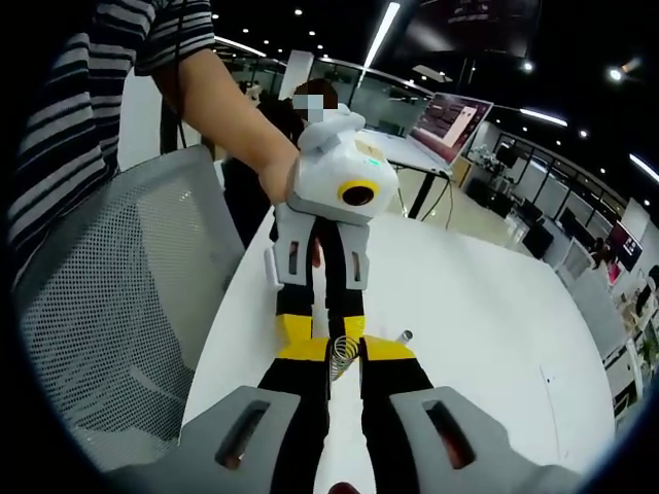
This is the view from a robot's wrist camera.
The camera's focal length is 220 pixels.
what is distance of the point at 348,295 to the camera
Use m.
0.171 meters, roughly.

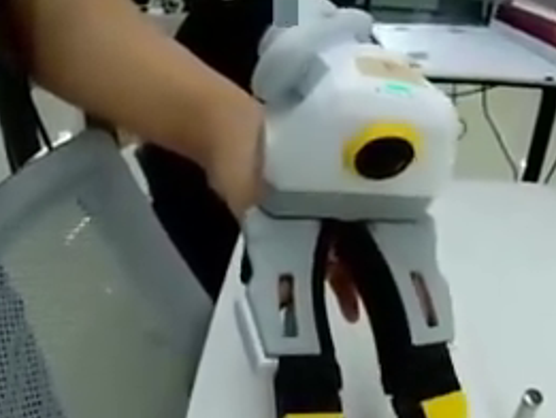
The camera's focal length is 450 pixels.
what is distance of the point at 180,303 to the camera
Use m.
0.348 meters, roughly.

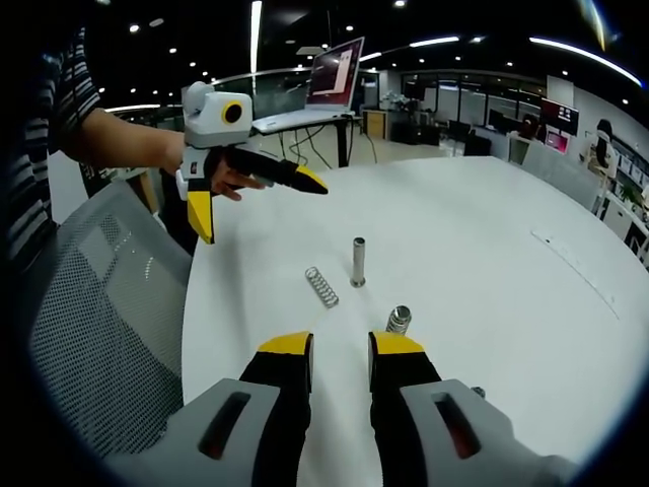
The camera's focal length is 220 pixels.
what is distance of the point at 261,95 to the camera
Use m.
4.138 meters, roughly.

